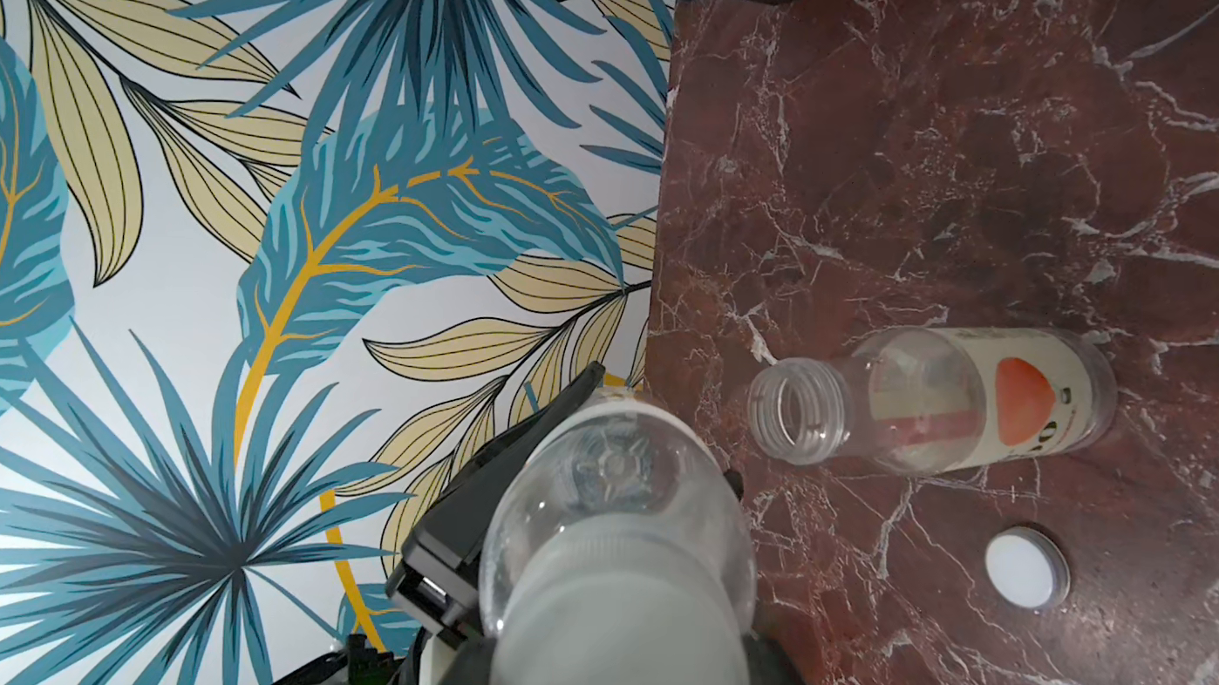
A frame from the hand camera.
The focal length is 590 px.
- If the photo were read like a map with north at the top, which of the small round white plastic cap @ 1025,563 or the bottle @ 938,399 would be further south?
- the small round white plastic cap
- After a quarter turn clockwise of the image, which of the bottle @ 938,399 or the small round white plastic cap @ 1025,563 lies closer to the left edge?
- the small round white plastic cap
